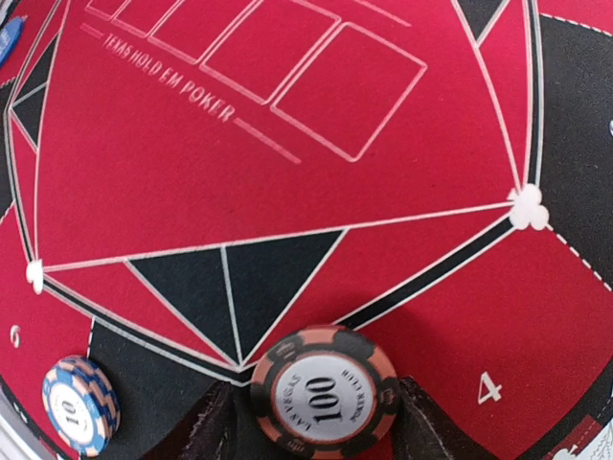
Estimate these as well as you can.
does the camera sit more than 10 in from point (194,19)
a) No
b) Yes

a

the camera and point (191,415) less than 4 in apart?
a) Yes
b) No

a

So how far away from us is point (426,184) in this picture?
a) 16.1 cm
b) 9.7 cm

b

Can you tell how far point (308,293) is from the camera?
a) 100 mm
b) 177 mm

a

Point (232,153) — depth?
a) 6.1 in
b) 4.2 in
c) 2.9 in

b

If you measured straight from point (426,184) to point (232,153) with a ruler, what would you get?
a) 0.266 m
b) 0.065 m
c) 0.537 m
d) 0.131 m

b

